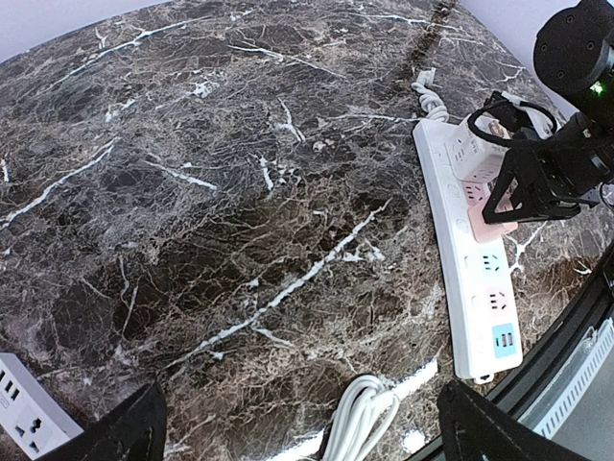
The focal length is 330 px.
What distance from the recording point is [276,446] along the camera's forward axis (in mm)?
239

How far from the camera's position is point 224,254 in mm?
295

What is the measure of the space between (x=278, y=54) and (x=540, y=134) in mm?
342

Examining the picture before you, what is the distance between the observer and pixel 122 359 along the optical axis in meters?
0.242

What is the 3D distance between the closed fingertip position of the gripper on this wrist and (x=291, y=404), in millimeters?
188

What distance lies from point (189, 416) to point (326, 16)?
0.582m

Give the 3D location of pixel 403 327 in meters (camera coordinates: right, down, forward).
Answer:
(0.101, 0.093, 0.298)

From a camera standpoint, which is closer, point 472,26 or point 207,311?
point 207,311

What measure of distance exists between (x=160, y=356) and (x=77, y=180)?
0.204 metres

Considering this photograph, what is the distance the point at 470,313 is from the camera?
0.283 metres

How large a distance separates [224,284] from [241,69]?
275mm

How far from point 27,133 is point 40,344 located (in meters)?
0.258

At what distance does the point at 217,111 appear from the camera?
0.354 metres

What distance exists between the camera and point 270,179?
0.332 m

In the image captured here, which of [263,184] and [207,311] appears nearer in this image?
[207,311]

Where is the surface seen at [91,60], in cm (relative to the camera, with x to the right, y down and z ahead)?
(-29.2, -24.2, 35.7)

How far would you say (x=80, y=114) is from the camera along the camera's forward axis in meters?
0.322

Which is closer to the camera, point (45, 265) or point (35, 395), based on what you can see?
point (35, 395)

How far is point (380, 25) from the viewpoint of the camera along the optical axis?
0.491 meters

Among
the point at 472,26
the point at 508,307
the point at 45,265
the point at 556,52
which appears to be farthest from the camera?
the point at 472,26

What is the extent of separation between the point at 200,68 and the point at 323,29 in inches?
8.42

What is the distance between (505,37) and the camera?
0.614 meters

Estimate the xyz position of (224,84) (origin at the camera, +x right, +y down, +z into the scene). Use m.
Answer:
(-0.091, -0.180, 0.371)

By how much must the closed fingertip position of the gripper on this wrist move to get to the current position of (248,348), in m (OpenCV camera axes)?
(-0.045, 0.045, 0.175)

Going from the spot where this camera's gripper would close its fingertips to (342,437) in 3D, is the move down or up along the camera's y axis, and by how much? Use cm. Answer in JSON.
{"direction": "down", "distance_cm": 11.4}

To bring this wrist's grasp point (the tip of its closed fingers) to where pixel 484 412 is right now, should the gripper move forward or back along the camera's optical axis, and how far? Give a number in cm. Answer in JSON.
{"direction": "back", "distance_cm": 2.5}

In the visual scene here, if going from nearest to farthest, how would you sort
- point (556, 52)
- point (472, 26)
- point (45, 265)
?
point (556, 52) < point (45, 265) < point (472, 26)
